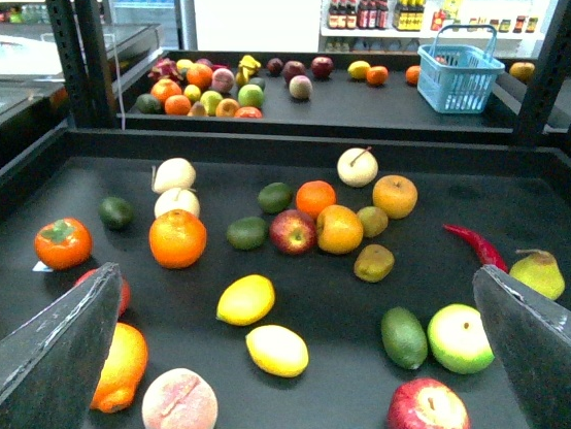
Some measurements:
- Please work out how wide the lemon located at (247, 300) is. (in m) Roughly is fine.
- To grasp the lemon located at (247, 300), the gripper must open about 0.06 meters.
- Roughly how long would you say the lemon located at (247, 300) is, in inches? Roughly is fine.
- The length of the lemon located at (247, 300) is about 4 inches.
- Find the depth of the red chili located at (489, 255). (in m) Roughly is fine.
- Seen from the camera, the red chili located at (489, 255) lies at a depth of 0.69 meters.
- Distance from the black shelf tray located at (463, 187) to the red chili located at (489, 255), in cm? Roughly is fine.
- A string stretched from the red chili located at (489, 255) to the black shelf tray located at (463, 187) would measure 27 centimeters.
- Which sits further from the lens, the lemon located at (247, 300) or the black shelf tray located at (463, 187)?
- Between the black shelf tray located at (463, 187) and the lemon located at (247, 300), the greater distance from the camera belongs to the black shelf tray.
